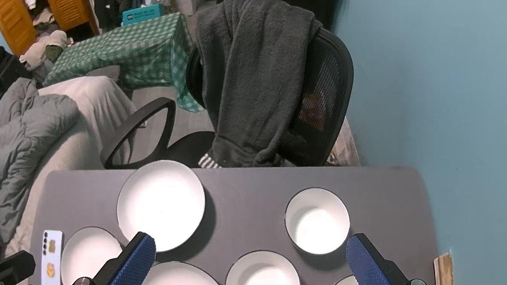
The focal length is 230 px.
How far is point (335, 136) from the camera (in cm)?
41.9
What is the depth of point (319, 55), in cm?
39.0
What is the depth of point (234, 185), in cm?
41.8
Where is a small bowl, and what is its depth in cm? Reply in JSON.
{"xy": [317, 221], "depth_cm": 37.9}
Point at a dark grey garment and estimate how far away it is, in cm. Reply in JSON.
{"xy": [253, 42], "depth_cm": 42.3}
